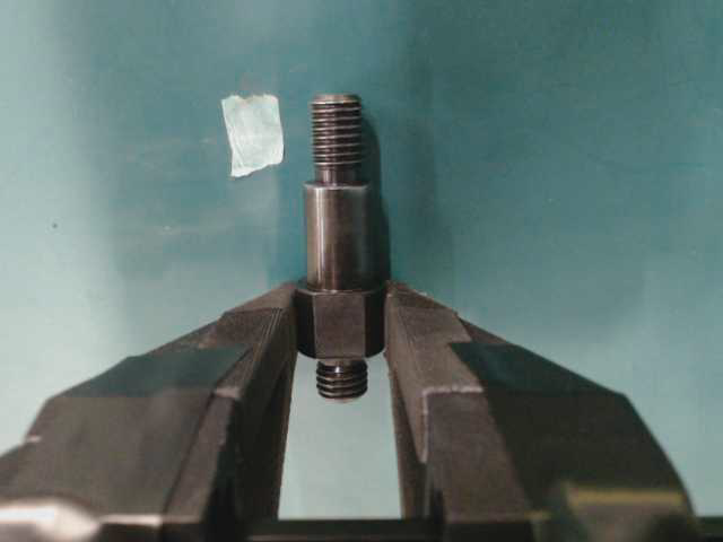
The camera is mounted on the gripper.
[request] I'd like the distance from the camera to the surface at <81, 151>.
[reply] 157 millimetres.
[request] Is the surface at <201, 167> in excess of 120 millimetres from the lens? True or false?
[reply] True.
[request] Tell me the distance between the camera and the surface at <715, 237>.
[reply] 168 millimetres.
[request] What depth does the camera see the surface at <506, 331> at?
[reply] 175 millimetres.
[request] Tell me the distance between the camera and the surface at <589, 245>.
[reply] 167 millimetres.
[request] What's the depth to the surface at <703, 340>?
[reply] 177 millimetres.
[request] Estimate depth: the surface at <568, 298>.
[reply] 172 millimetres.
